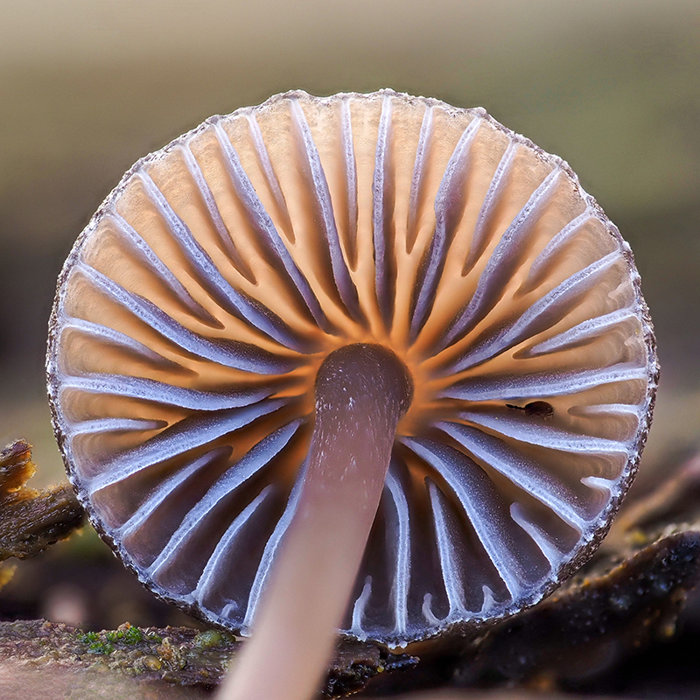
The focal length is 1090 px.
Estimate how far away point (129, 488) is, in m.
0.022
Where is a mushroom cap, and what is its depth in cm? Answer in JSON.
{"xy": [332, 278], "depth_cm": 2.2}
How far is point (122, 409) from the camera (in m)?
0.022
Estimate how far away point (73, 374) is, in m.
0.021
